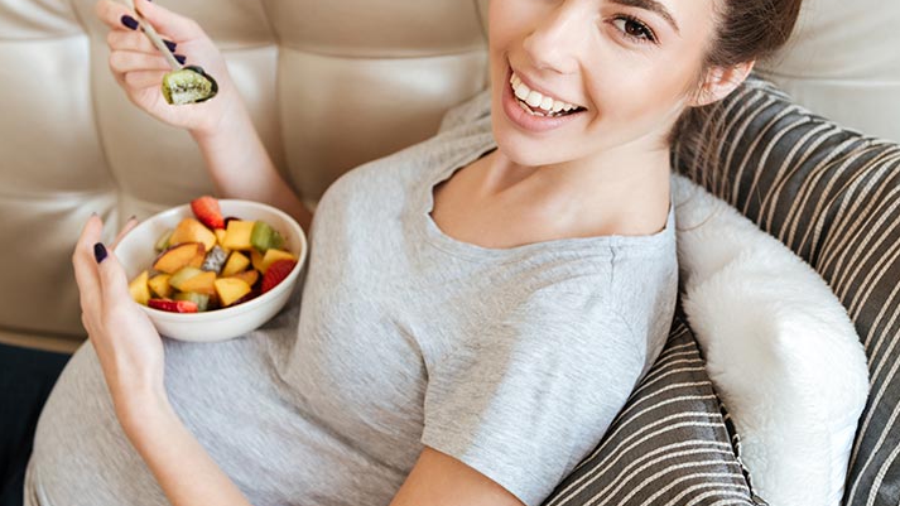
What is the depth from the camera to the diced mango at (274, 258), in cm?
116.3
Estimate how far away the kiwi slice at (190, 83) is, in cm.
118.7
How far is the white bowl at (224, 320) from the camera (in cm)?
114.7
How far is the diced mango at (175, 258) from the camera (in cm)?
112.6
